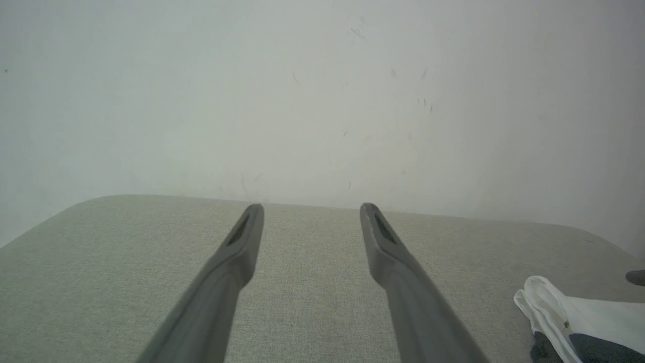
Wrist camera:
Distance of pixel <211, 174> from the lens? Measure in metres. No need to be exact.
0.59 m.
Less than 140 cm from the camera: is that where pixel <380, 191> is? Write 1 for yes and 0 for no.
1
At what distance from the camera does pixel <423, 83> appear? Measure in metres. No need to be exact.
0.51 m.
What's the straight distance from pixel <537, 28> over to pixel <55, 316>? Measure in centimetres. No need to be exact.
84 cm.
